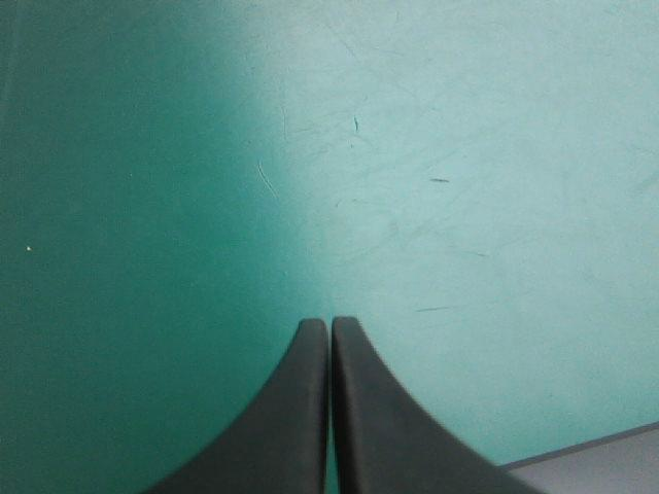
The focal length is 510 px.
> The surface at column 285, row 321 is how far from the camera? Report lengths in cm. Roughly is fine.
22 cm.
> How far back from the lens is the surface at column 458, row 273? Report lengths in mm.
227 mm.
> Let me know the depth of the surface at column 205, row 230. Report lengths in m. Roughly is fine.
0.23 m.
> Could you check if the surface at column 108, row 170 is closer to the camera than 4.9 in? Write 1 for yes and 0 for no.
0
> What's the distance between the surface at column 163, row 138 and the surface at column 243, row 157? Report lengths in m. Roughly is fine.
0.04 m.
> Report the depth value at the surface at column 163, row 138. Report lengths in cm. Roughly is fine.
25 cm.
